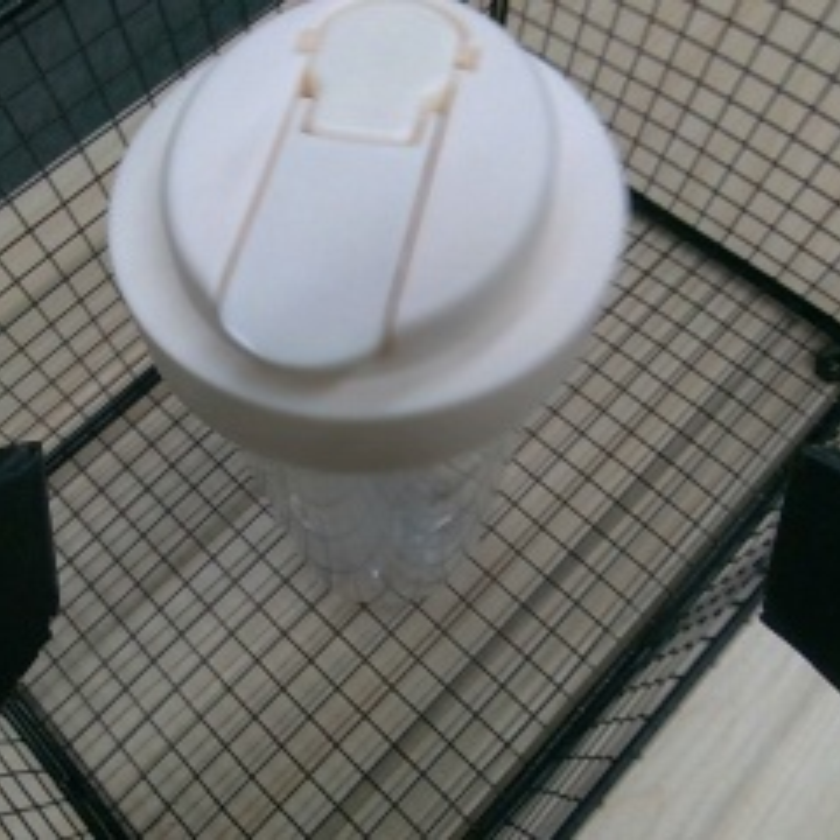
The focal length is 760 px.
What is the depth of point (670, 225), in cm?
32.4
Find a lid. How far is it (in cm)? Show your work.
Position in the image: (372, 201)
Endpoints: (208, 423), (520, 53)
Size in pixels = sqrt((520 - 208)^2 + (423 - 53)^2) = 484 px
True size: about 7.3 cm
Distance from the camera = focal length * true size / size in pixels = 760 * 7.3 / 484 = 11.5 cm
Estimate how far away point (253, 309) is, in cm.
10.1
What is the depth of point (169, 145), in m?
0.115
